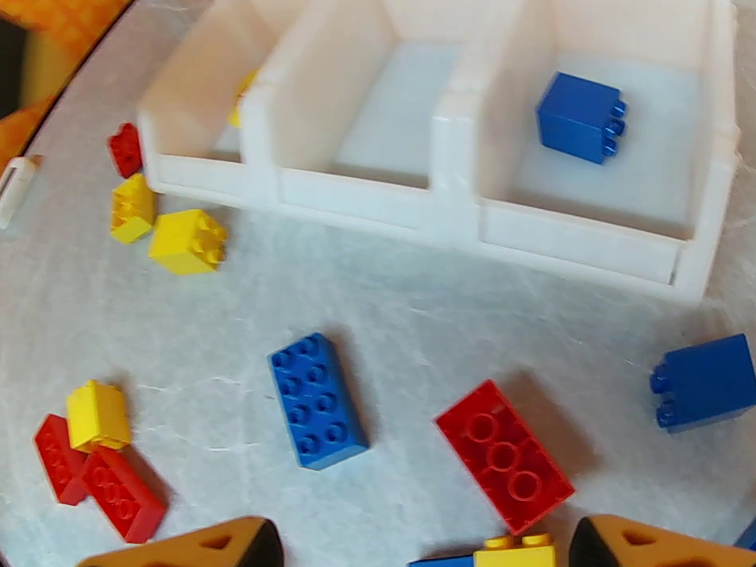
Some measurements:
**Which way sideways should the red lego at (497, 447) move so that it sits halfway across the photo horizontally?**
left

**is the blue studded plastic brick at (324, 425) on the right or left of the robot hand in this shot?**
left

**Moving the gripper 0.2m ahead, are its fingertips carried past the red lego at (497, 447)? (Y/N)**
Y

